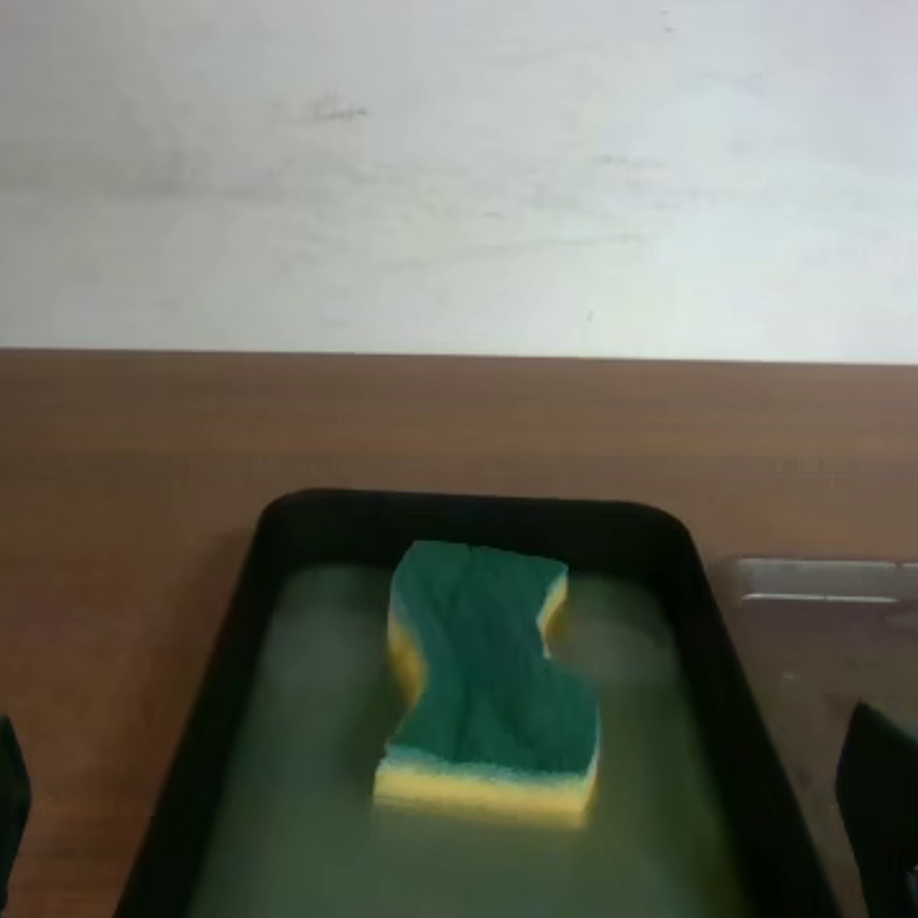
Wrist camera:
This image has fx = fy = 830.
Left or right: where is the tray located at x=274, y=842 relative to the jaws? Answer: left
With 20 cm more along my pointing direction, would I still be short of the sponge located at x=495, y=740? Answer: no
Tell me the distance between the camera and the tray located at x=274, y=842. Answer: 26.3 cm
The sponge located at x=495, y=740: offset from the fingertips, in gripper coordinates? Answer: 2.0 cm to the right, 13.2 cm down, 13.6 cm forward
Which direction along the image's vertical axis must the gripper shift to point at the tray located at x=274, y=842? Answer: down
